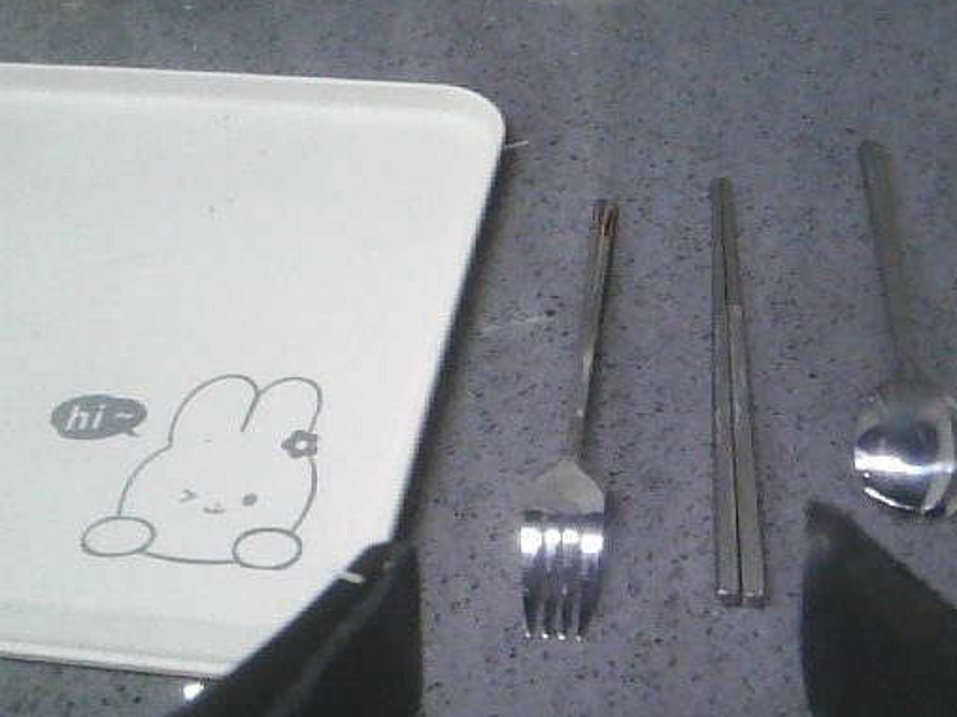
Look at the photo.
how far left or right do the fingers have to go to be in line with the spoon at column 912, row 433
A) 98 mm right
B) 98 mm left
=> A
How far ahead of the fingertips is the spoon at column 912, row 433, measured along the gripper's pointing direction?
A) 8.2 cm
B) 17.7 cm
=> B
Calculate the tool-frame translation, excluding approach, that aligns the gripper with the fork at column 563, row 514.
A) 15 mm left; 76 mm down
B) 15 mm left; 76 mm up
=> A
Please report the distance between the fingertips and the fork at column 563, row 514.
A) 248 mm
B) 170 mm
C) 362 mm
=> B
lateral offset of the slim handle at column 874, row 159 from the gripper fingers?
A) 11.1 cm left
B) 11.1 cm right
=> B
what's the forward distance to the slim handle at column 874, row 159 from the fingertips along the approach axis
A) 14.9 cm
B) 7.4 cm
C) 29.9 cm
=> C
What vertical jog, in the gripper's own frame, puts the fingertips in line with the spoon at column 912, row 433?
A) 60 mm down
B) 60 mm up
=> A
